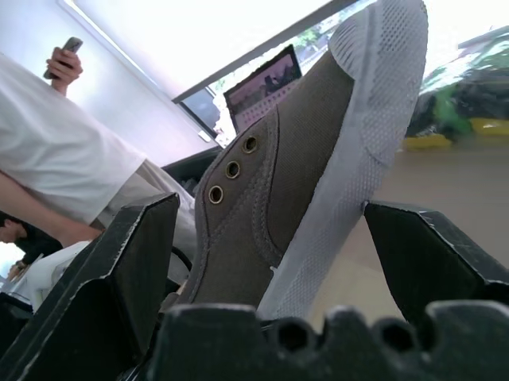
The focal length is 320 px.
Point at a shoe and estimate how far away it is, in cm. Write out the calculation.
Location: (283, 194)
Endpoints: (253, 125), (372, 192)
Size in the image = sqrt((372 - 253)^2 + (192 - 125)^2) = 137 px
True size: about 5.0 cm
Distance = focal length * true size / size in the image = 320 * 5.0 / 137 = 11.7 cm
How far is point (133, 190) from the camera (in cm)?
91.5
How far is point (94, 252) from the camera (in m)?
0.064
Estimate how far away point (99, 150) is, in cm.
89.9
